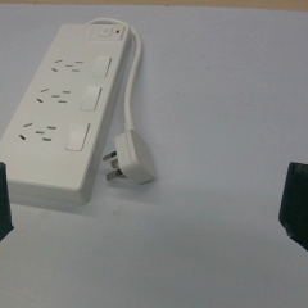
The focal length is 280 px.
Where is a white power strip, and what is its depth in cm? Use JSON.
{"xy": [58, 109], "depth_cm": 25.5}
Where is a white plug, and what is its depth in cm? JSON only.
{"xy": [132, 164], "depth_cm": 20.4}
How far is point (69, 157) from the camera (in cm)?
22.4
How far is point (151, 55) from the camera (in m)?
0.32
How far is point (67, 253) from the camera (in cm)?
20.6
